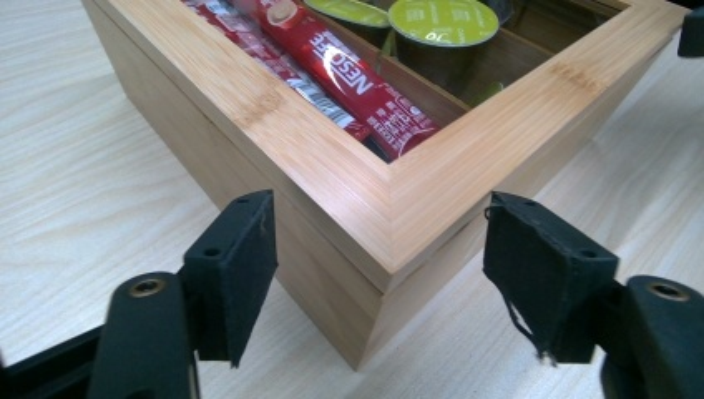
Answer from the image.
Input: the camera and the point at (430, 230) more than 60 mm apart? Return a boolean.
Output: true
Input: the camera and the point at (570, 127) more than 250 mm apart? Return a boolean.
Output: false
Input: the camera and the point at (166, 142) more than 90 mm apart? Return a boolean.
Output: true
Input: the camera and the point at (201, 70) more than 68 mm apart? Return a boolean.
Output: true
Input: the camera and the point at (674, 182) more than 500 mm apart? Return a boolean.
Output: false
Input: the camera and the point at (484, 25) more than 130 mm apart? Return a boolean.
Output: true
